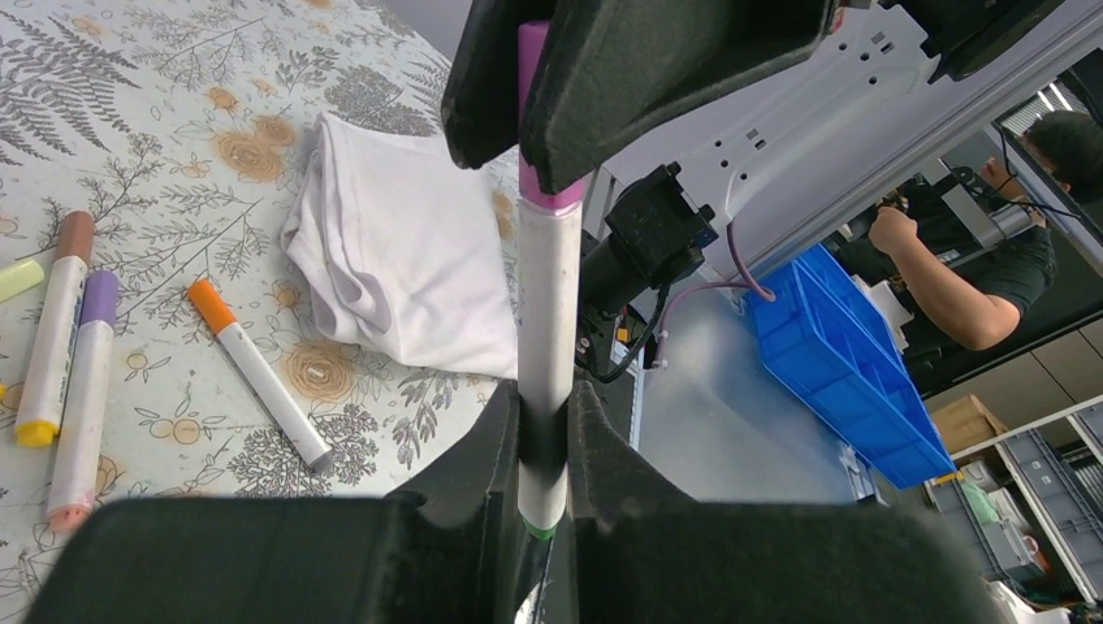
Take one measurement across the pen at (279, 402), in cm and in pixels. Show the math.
Real span: about 12.2 cm
Edge pixels: (194, 284), (327, 468)
Span in pixels = sqrt((327 - 194)^2 + (468 - 284)^2) = 227 px
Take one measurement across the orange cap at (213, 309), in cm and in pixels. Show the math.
Real span: about 3.1 cm
Edge pixels: (194, 282), (226, 327)
Span in pixels = sqrt((226 - 194)^2 + (327 - 282)^2) = 55 px
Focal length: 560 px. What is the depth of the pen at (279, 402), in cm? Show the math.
Distance from the camera = focal length * real span / span in pixels = 560 * 12.2 / 227 = 30.1 cm
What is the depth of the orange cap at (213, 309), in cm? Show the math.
Distance from the camera = focal length * real span / span in pixels = 560 * 3.1 / 55 = 31.6 cm
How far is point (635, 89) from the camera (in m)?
0.097
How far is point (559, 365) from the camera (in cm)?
12.0
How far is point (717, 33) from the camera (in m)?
0.112
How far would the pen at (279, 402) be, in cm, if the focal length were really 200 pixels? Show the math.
Distance from the camera = focal length * real span / span in pixels = 200 * 12.2 / 227 = 10.7 cm
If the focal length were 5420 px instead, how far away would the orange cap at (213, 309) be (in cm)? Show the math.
Distance from the camera = focal length * real span / span in pixels = 5420 * 3.1 / 55 = 305.5 cm
